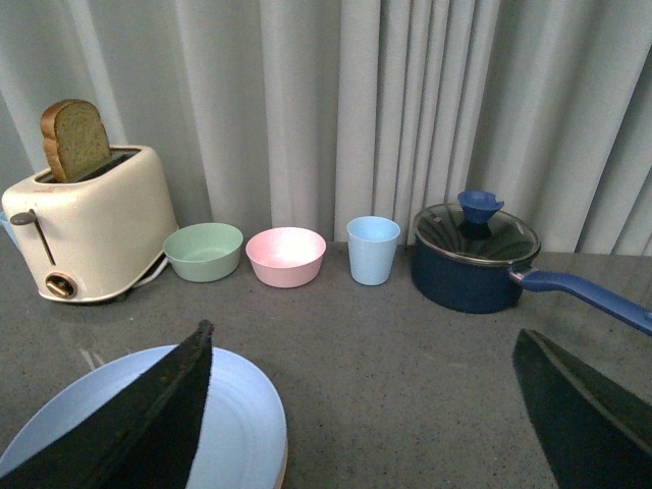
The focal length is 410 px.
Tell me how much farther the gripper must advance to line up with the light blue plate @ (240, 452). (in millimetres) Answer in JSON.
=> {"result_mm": 139}
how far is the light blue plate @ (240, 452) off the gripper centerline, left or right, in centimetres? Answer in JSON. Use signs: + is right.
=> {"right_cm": -8.3}
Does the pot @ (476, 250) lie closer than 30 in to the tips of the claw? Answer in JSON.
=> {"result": true}
